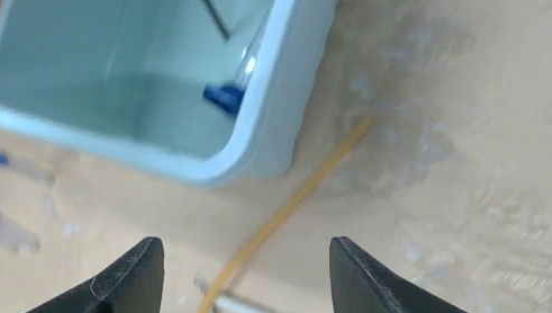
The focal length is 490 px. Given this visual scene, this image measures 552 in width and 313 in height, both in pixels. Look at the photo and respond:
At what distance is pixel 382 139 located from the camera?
0.382m

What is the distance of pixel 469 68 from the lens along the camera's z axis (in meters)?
0.373

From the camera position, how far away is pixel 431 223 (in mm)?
358

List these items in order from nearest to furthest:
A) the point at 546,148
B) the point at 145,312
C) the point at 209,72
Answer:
1. the point at 145,312
2. the point at 546,148
3. the point at 209,72

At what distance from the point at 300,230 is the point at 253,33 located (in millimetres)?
175

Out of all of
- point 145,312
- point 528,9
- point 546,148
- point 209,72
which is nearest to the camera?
point 145,312

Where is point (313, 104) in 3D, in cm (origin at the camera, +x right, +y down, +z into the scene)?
(3.0, -4.2, 40.6)

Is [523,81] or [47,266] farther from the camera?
[47,266]

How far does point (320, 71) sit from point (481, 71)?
0.121 meters

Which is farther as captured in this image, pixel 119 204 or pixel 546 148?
pixel 119 204

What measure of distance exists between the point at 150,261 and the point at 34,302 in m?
0.407

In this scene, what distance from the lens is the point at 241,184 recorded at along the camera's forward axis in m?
0.412

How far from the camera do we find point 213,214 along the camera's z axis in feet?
1.358

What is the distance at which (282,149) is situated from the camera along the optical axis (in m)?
0.362

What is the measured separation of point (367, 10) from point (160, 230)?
0.254 m

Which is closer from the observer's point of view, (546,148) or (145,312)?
(145,312)

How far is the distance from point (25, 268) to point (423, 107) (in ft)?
1.312

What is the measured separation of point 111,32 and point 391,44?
0.235m

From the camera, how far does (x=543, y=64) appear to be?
1.175 feet

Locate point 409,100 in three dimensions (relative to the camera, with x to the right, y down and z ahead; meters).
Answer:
(0.101, -0.042, 0.382)

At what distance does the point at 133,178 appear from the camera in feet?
1.464

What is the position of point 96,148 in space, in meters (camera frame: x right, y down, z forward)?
(-0.107, -0.005, 0.286)

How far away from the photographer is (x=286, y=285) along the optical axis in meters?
0.382
